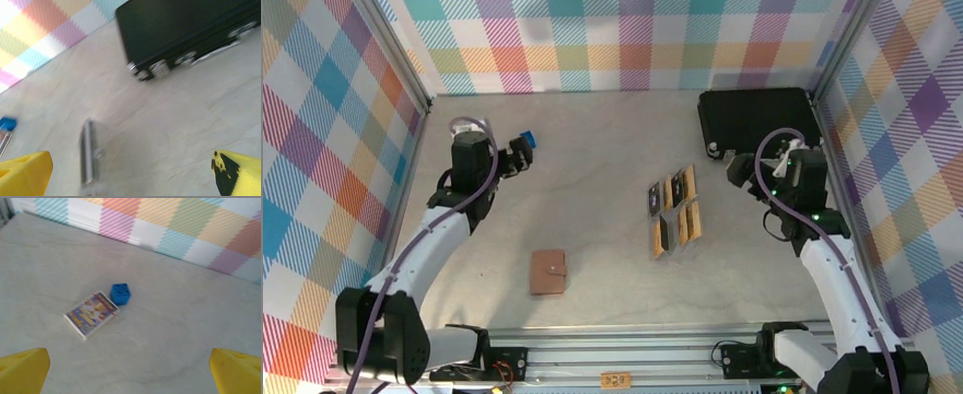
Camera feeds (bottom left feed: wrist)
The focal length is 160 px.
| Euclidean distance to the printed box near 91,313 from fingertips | 21.8 centimetres |
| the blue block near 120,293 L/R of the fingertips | left |
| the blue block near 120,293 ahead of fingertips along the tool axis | 21.8 centimetres |
